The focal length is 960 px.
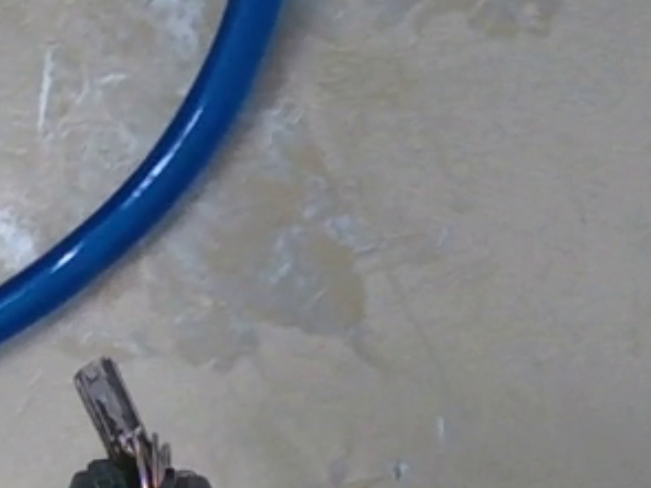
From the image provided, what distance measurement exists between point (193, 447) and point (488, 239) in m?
0.084

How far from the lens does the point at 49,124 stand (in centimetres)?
22.6

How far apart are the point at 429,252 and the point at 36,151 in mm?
96

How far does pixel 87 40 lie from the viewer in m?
0.228

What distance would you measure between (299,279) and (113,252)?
44 mm

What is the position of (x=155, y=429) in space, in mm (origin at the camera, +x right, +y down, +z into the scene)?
(-40, 43, 220)

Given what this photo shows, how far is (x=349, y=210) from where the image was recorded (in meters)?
0.230

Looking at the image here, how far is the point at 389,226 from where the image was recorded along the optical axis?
23.0 centimetres

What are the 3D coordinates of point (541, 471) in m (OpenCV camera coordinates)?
(0.048, 0.052, 0.228)

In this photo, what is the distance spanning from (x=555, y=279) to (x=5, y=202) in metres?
0.130

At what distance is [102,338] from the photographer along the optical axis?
0.222 metres

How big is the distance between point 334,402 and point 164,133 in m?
0.074

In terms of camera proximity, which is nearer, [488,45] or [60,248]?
[60,248]

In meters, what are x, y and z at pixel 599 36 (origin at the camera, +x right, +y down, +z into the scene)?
(0.062, -0.048, 0.239)

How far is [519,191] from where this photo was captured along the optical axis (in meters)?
0.234

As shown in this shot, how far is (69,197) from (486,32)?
0.106 m

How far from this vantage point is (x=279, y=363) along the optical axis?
0.225 metres

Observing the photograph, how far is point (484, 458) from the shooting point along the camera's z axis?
0.227 meters

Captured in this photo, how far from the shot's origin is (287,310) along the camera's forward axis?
22.6cm
